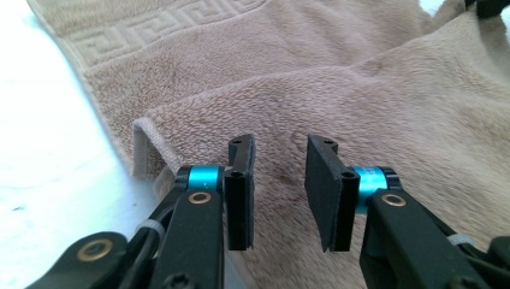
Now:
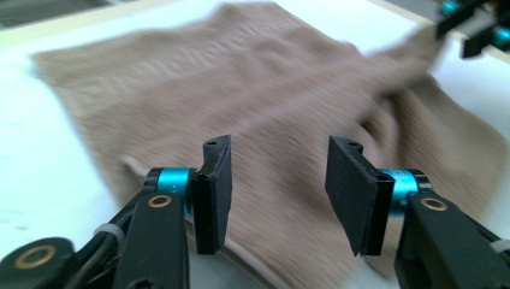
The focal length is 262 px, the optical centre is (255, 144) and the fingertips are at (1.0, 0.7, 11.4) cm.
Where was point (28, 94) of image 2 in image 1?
[27, 46]
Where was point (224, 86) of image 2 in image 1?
[257, 39]
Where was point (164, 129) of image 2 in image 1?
[185, 89]
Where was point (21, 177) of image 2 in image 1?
[21, 145]
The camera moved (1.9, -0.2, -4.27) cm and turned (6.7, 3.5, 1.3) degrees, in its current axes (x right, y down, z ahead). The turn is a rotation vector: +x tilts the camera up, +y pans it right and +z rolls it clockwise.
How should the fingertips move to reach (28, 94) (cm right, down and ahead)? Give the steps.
Match in image 1: (27, 46)
Lens distortion: small
With the camera's turn undone = (27, 46) rotated by (-6.7, -3.5, -1.3) degrees = (4, 81)
Parallax in x = 4 - 28 = -24 px
Pixels from centre = 4 - 255 = -251 px
Depth = (focal length · move right - pixels from centre · move ahead) / parallax = (262 · 1.9 - (-251) · (-4.27)) / (-24) = (497.8 - 1071.77) / (-24) = -573.97 / (-24) = 23.9 cm
Right of the camera ≈ -21.0 cm
Down from the camera ≈ -4.6 cm
Offset = (right, down, depth) - fingertips = (-21.0, -4.6, 23.9) - (1.0, 0.7, 11.4) = (-22.0, -5.3, 12.5) cm
Is that point where the fingertips would close? no
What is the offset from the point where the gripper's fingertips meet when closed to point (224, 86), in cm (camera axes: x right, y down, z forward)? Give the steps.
Match in image 1: (257, 39)
Lens distortion: small
With the camera's turn undone = (257, 39) rotated by (-6.7, -3.5, -1.3) degrees = (239, 73)
Parallax in x = 239 - 224 = 15 px
Pixels from centre = 239 - 255 = -16 px
Depth = (focal length · move right - pixels from centre · move ahead) / parallax = (262 · 1.9 - (-16) · (-4.27)) / 15 = (497.8 - 68.32) / 15 = 429.48 / 15 = 28.6 cm
Right of the camera = (x - centre x) · depth / focal length = (224 - 255) · 28.6 / 262 = -3.4 cm
Down from the camera = (y - centre y) · depth / focal length = (86 - 144) · 28.6 / 262 = -6.3 cm
Offset = (right, down, depth) - fingertips = (-3.4, -6.3, 28.6) - (1.0, 0.7, 11.4) = (-4.4, -7.0, 17.2) cm
Is that point where the fingertips would close? no
